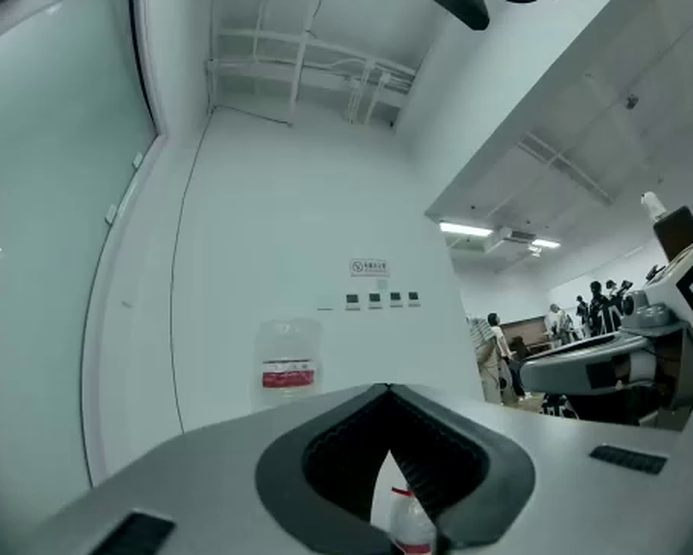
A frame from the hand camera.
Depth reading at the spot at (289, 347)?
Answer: I'd say 89 cm.
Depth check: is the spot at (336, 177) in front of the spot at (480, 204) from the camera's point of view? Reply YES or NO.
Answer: YES
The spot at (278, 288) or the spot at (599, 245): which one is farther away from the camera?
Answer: The spot at (599, 245) is more distant.
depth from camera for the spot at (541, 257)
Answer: It's about 551 cm away.
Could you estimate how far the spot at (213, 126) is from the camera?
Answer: It's about 155 cm away.
